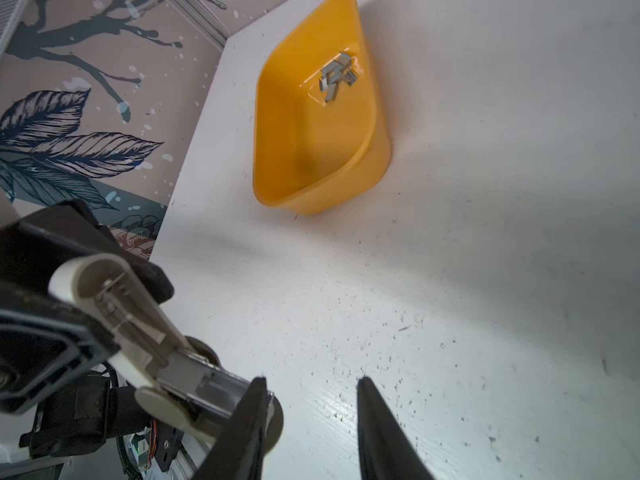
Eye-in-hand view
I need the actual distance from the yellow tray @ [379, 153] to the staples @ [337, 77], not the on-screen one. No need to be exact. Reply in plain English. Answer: The direct distance between the yellow tray @ [379, 153] and the staples @ [337, 77] works out to 177 millimeters.
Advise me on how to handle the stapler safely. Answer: Grip its sides, avoid squeezing it shut
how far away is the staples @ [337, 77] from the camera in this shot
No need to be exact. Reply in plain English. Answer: Relative to the camera, the staples @ [337, 77] sits at a depth of 371 millimeters.
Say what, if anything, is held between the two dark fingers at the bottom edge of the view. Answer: Nothing is held between those two fingers.
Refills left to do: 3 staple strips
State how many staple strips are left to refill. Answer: There are 3 staple strips left to refill.
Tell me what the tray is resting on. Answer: The tray is resting on a white, speckled tabletop.
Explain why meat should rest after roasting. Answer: Resting lets the juices settle back through the meat so fewer run out when it is cut.
